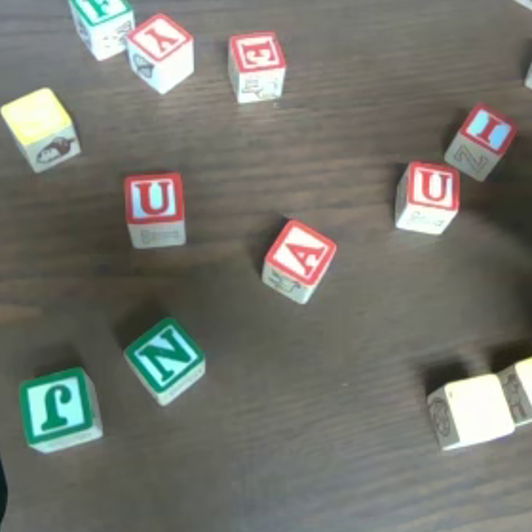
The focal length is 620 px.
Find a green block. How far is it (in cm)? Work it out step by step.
Position in the image: (164, 356)
Endpoints: (146, 334), (187, 386)
Size in pixels = √((187 - 146)² + (386 - 334)²) = 66 px
Real size ≈ 3.2 cm
Distance = focal length · real size / size in pixels = 620 · 3.2 / 66 = 30.1 cm
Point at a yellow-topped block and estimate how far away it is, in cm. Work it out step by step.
Position in the image: (37, 116)
Endpoints: (12, 128), (60, 104)
Size in pixels = √((60 - 12)² + (128 - 104)²) = 54 px
Real size ≈ 2.9 cm
Distance = focal length · real size / size in pixels = 620 · 2.9 / 54 = 33.3 cm
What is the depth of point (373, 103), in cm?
41.5
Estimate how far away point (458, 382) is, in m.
0.311
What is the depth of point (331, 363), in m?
0.336
